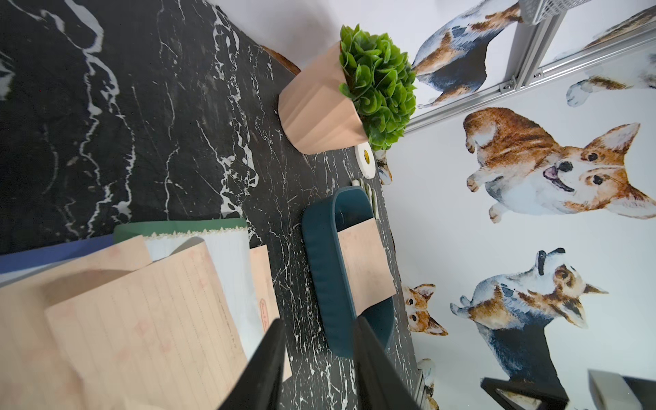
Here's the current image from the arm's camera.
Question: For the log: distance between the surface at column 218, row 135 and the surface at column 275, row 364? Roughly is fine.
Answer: Roughly 0.23 m.

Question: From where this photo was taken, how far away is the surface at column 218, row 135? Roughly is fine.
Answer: That's 0.25 m.

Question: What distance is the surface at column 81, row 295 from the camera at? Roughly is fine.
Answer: Roughly 0.13 m.

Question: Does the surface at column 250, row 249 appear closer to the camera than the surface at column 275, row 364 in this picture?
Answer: no

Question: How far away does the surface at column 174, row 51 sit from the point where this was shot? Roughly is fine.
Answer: It's 0.22 m away.

